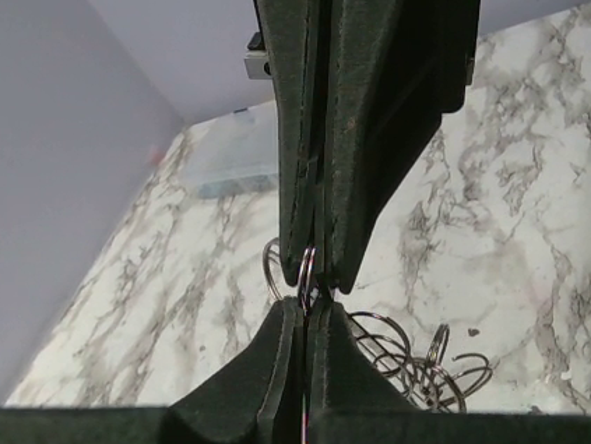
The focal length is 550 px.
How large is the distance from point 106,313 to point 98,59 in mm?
418

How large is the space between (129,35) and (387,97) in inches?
33.63

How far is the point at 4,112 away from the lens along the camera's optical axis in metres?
0.743

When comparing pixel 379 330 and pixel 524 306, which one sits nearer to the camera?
pixel 524 306

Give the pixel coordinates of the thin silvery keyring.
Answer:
(301, 271)

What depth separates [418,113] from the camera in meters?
0.173

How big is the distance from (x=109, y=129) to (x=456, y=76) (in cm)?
79.1

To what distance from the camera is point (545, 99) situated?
0.549 meters

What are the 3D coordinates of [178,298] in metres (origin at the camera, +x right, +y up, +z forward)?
(-0.134, -0.088, 0.636)

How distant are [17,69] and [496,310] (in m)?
0.691

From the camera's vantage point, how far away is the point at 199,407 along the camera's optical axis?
0.261ft

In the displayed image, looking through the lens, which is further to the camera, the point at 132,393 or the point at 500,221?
the point at 132,393

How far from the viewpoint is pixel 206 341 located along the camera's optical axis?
0.559 meters

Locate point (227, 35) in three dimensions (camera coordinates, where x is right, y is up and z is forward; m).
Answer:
(-0.103, 0.283, 0.855)

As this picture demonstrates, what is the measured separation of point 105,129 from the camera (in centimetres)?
87.6

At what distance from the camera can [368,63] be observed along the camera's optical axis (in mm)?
131

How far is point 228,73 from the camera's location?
0.911 meters

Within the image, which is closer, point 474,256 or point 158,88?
point 474,256
